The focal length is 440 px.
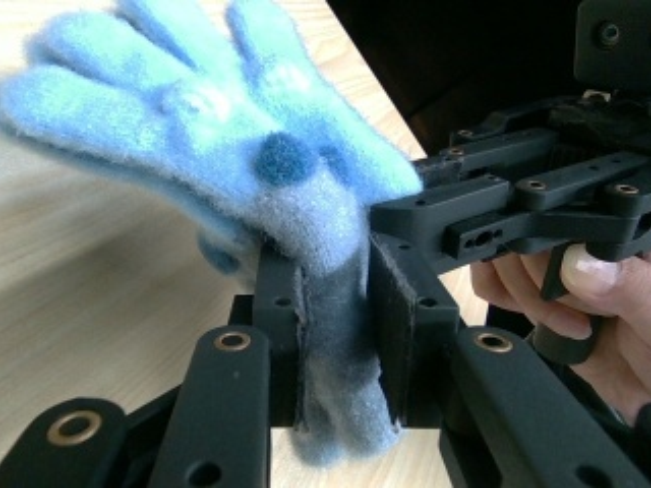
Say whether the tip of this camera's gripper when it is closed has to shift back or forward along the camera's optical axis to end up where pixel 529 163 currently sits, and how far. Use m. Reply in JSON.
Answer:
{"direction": "forward", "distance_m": 0.048}

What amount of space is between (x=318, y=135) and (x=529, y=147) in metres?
0.097

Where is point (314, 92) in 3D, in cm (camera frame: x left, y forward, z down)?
(0.3, 9.6, -3.3)

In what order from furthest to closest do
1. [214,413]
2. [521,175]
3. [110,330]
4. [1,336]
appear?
[521,175], [110,330], [1,336], [214,413]

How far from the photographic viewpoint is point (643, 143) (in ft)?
0.466

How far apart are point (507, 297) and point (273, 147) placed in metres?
0.158

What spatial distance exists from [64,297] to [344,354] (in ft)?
0.308

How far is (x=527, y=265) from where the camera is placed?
184mm

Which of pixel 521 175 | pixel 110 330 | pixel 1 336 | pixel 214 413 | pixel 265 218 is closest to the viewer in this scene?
pixel 214 413

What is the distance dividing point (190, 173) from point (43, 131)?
26 mm

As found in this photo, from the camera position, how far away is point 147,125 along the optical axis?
0.078 metres

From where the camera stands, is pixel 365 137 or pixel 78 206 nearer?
pixel 365 137

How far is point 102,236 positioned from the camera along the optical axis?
0.479ft

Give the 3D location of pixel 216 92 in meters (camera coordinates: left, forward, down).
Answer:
(0.022, 0.086, -0.030)

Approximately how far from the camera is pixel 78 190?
0.146 meters

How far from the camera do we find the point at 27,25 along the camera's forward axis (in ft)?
0.517

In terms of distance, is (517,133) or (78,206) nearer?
(78,206)

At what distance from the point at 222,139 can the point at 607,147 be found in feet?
0.426

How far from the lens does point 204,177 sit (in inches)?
3.21

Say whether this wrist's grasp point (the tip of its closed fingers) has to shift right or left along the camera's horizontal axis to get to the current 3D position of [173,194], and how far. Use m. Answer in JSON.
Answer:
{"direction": "left", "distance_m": 0.032}

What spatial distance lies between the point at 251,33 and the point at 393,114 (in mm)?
335

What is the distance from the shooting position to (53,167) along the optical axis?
0.143 m

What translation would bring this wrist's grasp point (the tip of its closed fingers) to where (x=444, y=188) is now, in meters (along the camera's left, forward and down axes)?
(-0.030, 0.009, -0.023)

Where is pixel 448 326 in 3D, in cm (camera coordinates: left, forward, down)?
(-1.8, 6.7, 1.2)

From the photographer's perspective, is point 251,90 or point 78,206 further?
point 78,206

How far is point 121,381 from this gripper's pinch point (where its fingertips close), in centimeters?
7.6

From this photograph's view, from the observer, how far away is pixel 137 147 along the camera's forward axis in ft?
0.254
